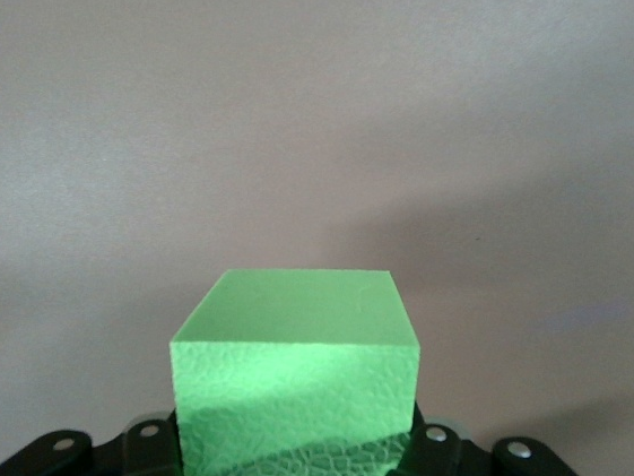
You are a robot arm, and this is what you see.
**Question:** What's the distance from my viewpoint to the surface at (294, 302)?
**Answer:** about 13.3 cm

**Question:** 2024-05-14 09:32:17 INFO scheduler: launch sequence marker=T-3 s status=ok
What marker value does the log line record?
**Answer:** T-3 s

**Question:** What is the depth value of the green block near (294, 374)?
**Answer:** about 10.7 cm

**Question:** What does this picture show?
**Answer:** A green block with a textured front sits between the two black fingers of a gripper, against a plain greyish surface.

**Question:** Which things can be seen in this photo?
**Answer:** A green block, black gripper fingers, a plain grey surface

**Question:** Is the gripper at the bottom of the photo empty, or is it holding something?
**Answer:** The gripper appears to be holding something between its two fingers.

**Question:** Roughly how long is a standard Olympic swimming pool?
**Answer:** An Olympic swimming pool is 50 metres long.

